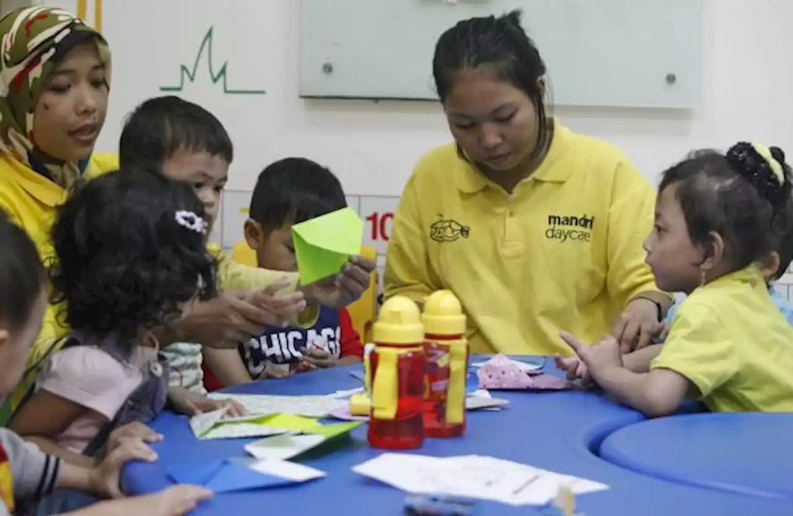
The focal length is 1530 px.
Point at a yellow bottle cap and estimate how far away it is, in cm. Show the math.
Location: (399, 323)
Endpoints: (372, 339), (419, 311)
Apparent size = √((419 − 372)² + (339 − 311)²) = 55 px
True size ≈ 6.2 cm
Distance from the camera = focal length × true size / apparent size = 1530 × 6.2 / 55 = 172.5 cm
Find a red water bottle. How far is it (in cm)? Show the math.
Location: (396, 376)
Endpoints: (395, 448), (399, 295)
Apparent size = √((399 − 395)² + (448 − 295)²) = 153 px
True size ≈ 17.2 cm
Distance from the camera = focal length × true size / apparent size = 1530 × 17.2 / 153 = 172.0 cm
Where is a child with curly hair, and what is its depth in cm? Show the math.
Location: (116, 308)
Endpoints: (71, 459), (157, 172)
Apparent size = √((157 − 71)² + (459 − 172)²) = 300 px
True size ≈ 39.2 cm
Distance from the camera = focal length × true size / apparent size = 1530 × 39.2 / 300 = 199.9 cm
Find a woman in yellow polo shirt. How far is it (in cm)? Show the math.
Location: (521, 209)
Endpoints: (446, 33), (581, 339)
Apparent size = √((581 − 446)² + (339 − 33)²) = 334 px
True size ≈ 58.2 cm
Distance from the camera = focal length × true size / apparent size = 1530 × 58.2 / 334 = 266.6 cm
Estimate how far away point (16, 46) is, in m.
2.37
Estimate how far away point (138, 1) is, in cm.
355.5
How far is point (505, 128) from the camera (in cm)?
251.0
